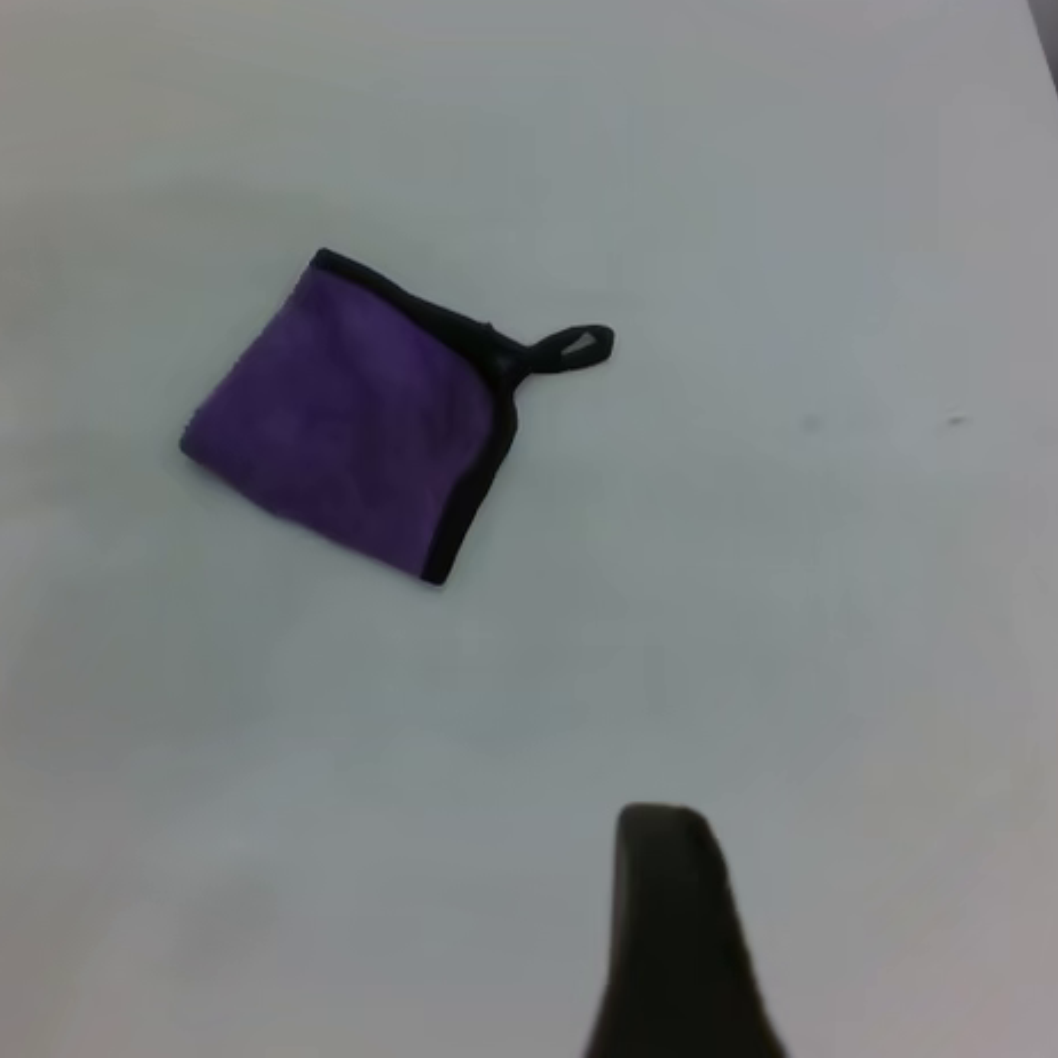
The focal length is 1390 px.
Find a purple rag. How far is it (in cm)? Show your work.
Position in the image: (360, 422)
Opposite edges: (282, 307), (498, 465)
Apparent size = sqrt((498 - 282)^2 + (465 - 307)^2) = 268 px
Actual size ≈ 11.3 cm
Depth = focal length * actual size / apparent size = 1390 * 11.3 / 268 = 58.6 cm
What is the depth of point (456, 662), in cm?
50.9
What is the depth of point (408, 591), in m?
0.523
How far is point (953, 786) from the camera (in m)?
0.491
